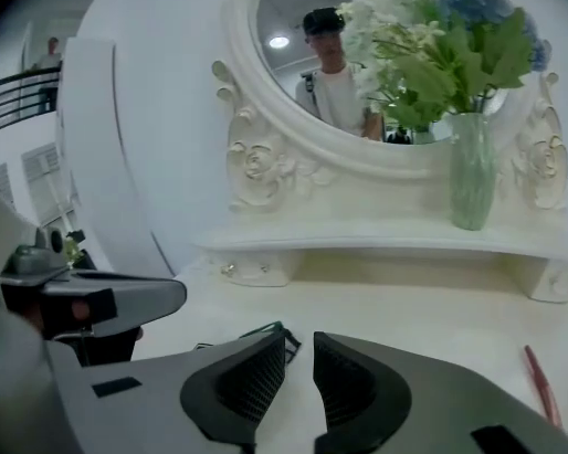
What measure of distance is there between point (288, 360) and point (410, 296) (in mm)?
173

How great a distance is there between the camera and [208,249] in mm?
262

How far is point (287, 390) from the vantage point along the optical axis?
0.356 feet

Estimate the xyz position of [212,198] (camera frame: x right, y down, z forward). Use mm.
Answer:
(-199, -83, 460)

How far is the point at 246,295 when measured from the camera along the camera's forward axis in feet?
0.840

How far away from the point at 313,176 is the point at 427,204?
0.189m

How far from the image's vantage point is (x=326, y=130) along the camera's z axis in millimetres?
230

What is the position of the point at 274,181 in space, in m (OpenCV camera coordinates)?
(-0.018, -0.083, 0.308)

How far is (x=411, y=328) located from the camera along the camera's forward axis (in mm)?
129

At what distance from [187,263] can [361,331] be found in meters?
0.741

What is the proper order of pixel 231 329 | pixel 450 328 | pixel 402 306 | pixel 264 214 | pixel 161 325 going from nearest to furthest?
pixel 450 328
pixel 402 306
pixel 231 329
pixel 161 325
pixel 264 214

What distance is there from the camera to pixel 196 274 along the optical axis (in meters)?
0.359

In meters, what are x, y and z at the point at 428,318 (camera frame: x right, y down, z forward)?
(0.164, 0.101, 0.132)

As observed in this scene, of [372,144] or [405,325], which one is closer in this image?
[405,325]

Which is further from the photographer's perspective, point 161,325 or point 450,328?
point 161,325

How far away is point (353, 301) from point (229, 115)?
0.385 metres

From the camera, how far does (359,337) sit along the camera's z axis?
14.2cm

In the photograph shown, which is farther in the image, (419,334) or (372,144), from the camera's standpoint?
(372,144)

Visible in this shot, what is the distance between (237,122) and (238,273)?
0.895ft

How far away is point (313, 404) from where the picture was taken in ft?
0.301

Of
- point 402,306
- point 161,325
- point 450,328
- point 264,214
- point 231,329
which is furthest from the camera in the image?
point 264,214

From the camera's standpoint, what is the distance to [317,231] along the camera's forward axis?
0.671ft

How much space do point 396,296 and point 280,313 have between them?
0.159 metres
